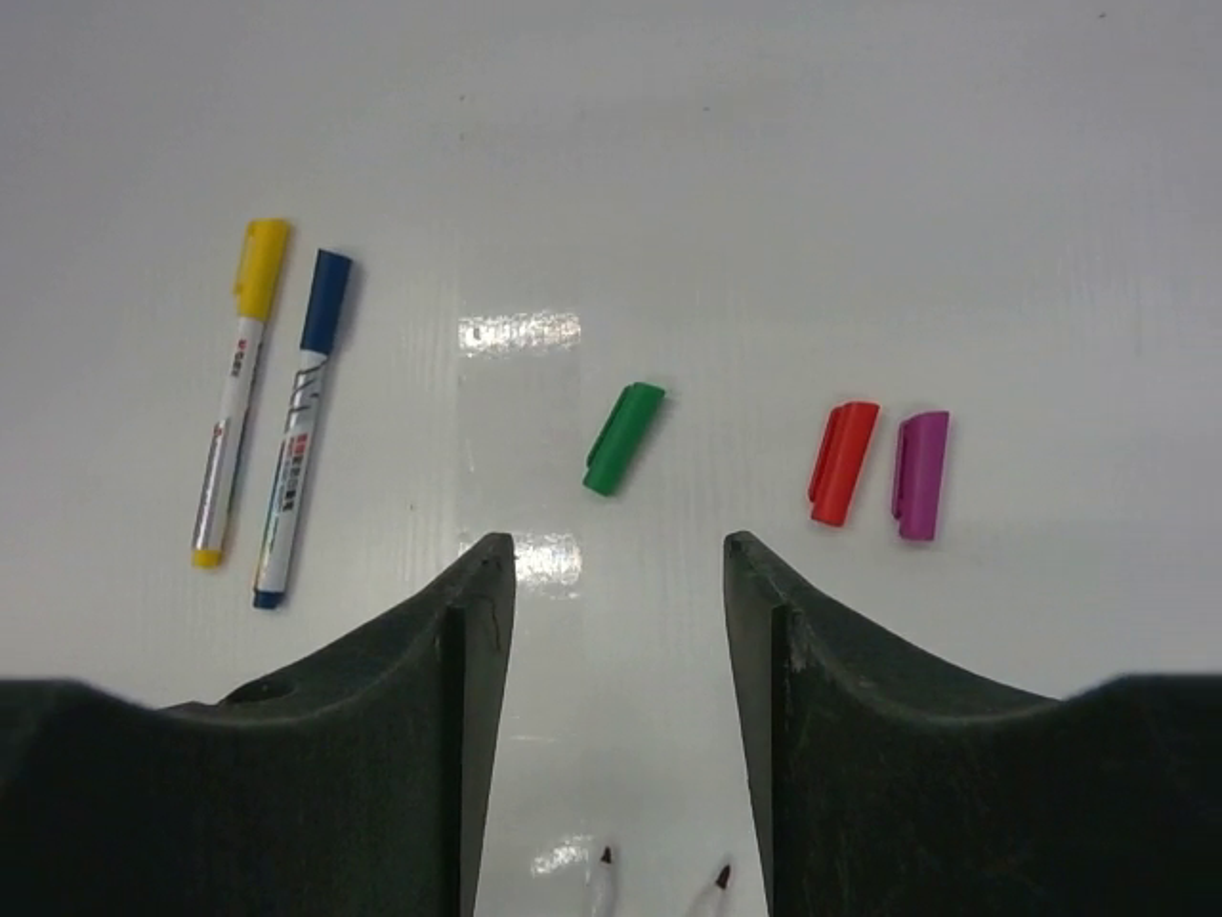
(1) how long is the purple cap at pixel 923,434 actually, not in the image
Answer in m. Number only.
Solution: 0.041
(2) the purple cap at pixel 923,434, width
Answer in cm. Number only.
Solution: 1.4
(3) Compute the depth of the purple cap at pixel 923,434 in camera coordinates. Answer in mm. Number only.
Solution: 237
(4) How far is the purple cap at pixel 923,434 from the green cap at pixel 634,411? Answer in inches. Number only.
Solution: 3.7
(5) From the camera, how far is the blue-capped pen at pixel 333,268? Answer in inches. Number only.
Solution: 11.3
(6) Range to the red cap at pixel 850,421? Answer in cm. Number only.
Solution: 24.2
